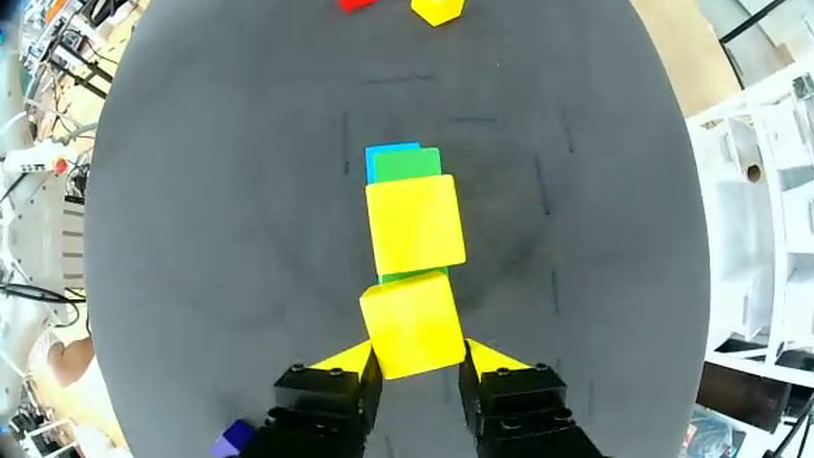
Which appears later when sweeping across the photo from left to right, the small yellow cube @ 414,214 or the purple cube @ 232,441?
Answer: the small yellow cube
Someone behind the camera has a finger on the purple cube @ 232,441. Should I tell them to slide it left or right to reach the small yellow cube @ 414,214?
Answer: right
